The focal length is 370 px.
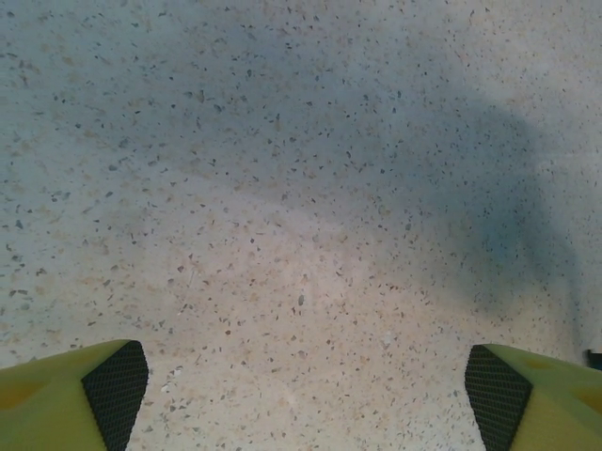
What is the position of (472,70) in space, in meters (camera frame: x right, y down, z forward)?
(0.125, -0.112, 0.264)

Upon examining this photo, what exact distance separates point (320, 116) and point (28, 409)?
0.588 ft

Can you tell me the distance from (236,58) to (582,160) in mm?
324

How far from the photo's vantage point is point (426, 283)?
0.235m

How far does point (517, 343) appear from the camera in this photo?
27.6 centimetres

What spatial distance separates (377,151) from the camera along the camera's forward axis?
22.1 cm

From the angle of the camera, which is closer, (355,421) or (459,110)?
(355,421)

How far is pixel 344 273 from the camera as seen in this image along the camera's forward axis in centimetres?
20.7

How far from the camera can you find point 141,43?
163mm

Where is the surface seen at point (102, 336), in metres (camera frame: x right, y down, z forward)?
(-0.083, 0.047, 0.152)

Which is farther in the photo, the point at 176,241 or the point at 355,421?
the point at 355,421

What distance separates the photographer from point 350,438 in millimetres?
205

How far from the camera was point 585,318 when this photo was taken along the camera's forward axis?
322 millimetres

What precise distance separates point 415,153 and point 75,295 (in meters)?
0.202

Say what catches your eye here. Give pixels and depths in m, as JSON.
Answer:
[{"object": "counter", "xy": [301, 188], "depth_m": 0.197}]

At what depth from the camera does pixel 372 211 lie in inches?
8.58

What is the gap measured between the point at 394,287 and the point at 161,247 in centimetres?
13.7

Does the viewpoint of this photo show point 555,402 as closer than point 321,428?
Yes
